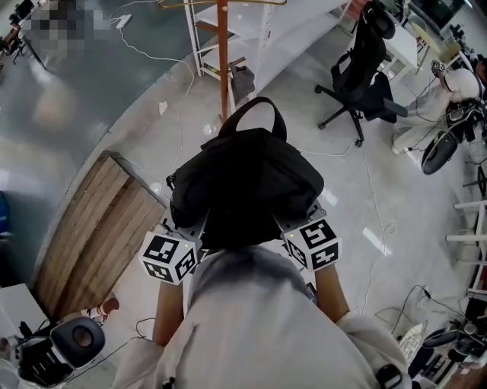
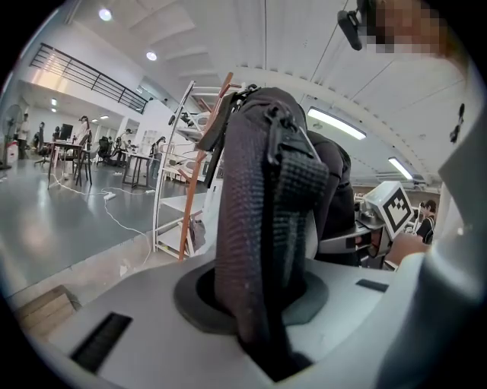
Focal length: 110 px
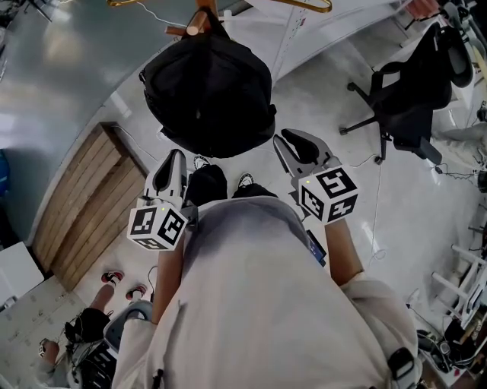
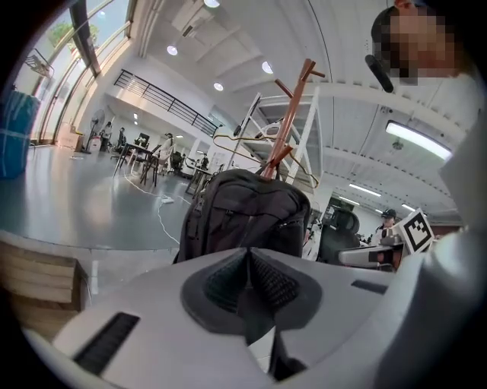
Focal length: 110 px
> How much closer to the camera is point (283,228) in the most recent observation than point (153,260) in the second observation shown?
73.0 cm
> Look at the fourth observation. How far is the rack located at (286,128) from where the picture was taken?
~33.5 cm
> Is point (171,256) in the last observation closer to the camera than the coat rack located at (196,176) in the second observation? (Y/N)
N
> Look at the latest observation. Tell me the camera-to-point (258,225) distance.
~23.5 cm
